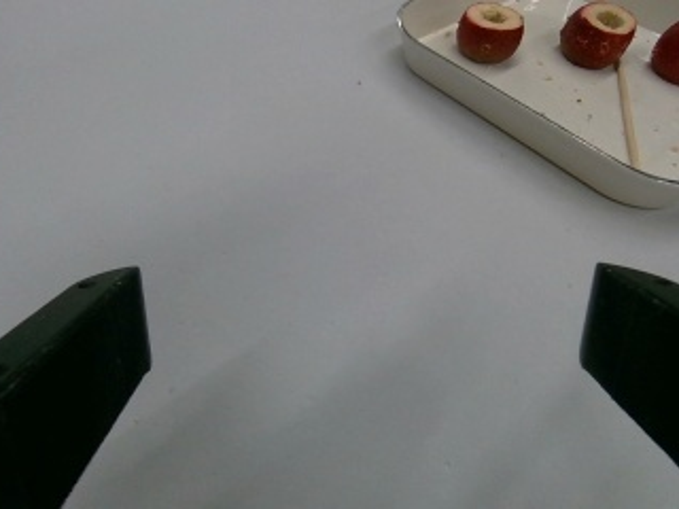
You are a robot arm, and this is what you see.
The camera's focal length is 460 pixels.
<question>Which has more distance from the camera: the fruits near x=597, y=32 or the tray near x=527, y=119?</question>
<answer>the fruits</answer>
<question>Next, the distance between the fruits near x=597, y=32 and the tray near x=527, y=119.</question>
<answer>7.4 cm</answer>
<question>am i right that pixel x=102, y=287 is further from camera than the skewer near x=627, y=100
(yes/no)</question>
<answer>no</answer>
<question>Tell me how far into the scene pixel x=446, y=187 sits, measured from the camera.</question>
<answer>17.3 cm</answer>
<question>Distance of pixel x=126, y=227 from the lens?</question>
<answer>14.9 cm</answer>
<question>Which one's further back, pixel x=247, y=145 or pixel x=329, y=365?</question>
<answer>pixel x=247, y=145</answer>
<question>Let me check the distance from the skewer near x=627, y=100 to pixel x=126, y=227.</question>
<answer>21.7 cm</answer>
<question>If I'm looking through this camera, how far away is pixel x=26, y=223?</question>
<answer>14.6 cm</answer>
